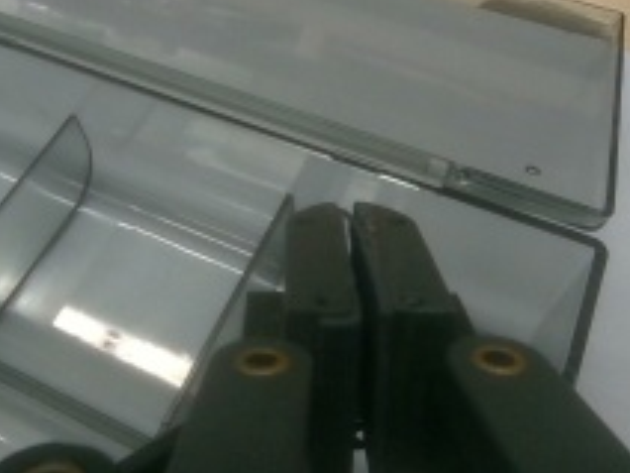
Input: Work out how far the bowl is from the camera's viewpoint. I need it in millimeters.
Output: Bowl not found
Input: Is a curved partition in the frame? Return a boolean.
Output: True
